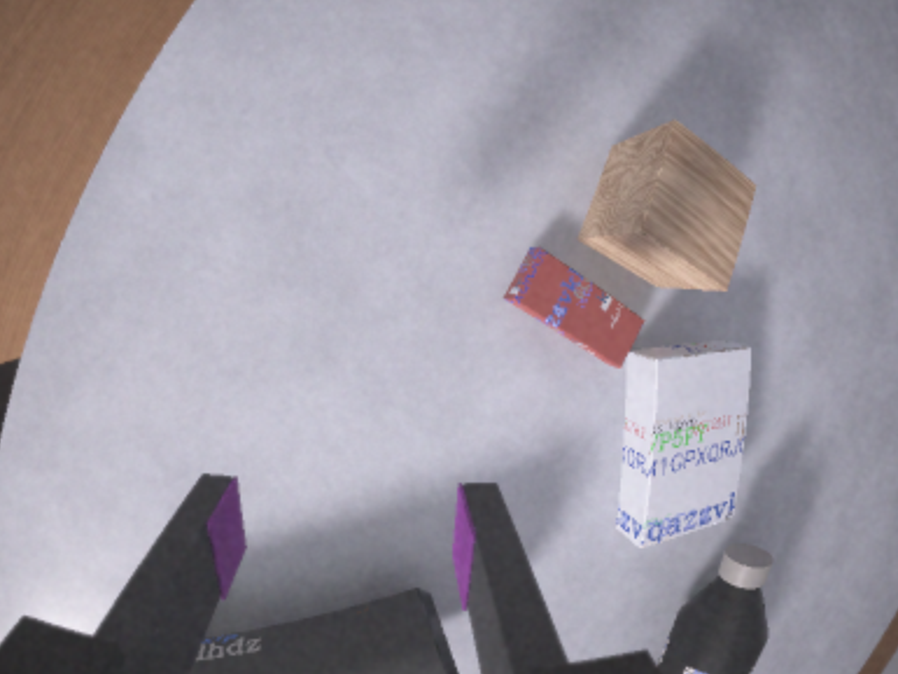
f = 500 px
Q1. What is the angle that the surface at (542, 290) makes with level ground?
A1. 0°.

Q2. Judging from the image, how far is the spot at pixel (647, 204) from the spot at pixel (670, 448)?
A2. 11.0cm.

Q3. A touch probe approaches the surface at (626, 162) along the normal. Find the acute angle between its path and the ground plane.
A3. 0°.

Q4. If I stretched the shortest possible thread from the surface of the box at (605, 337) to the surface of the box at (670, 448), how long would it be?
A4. 0.5cm.

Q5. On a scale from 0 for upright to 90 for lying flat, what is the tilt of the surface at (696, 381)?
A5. 90°.

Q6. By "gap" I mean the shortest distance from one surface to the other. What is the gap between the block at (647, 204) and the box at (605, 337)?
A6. 1.5cm.

